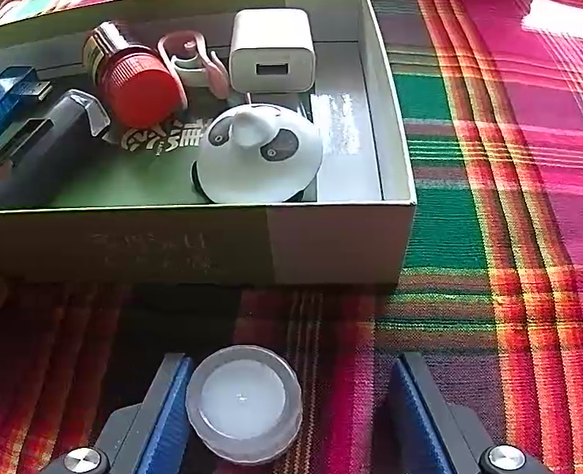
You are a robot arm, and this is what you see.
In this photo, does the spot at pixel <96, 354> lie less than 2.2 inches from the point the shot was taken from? no
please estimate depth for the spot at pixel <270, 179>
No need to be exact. It's roughly 16 centimetres from the lens.
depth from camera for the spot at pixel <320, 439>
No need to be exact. Estimated at 12 centimetres.
